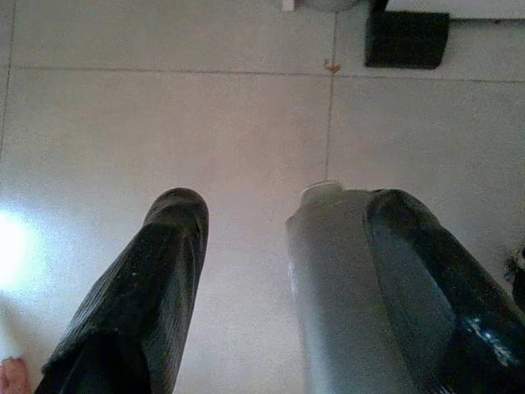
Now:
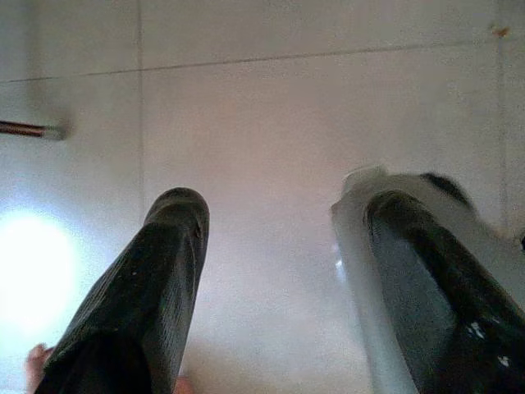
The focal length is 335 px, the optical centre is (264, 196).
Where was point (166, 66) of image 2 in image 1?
[43, 70]
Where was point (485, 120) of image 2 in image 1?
[312, 146]
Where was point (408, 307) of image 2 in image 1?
on the gripper
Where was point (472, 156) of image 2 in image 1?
[297, 179]
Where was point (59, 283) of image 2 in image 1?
out of view
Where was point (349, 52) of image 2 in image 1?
[200, 73]
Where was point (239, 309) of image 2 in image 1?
hidden
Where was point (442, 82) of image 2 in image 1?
[279, 108]
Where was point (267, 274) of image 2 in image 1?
hidden
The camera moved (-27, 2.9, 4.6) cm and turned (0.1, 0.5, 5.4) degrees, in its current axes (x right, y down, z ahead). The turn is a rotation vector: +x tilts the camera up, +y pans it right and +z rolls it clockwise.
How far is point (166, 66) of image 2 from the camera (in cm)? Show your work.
Match in image 1: (43, 70)
Lens distortion: small
Corrected for the turn = (43, 70) rotated by (-0.1, -0.5, -5.4) degrees = (28, 92)
Parallax in x = 28 - 166 = -138 px
Pixels from centre = 28 - 264 = -236 px
Depth = (focal length * move right - pixels from centre * move ahead) / parallax = (335 * (-27) - (-236) * 4.6) / (-138) = (-9045 - (-1085.6)) / (-138) = -7959.4 / (-138) = 57.7 cm
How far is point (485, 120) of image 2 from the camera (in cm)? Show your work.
Match in image 1: (312, 146)
Lens distortion: small
Corrected for the turn = (312, 146) rotated by (-0.1, -0.5, -5.4) degrees = (304, 143)
Parallax in x = 304 - 485 = -181 px
Pixels from centre = 304 - 264 = 40 px
Depth = (focal length * move right - pixels from centre * move ahead) / parallax = (335 * (-27) - 40 * 4.6) / (-181) = (-9045 - 184) / (-181) = -9229 / (-181) = 51.0 cm
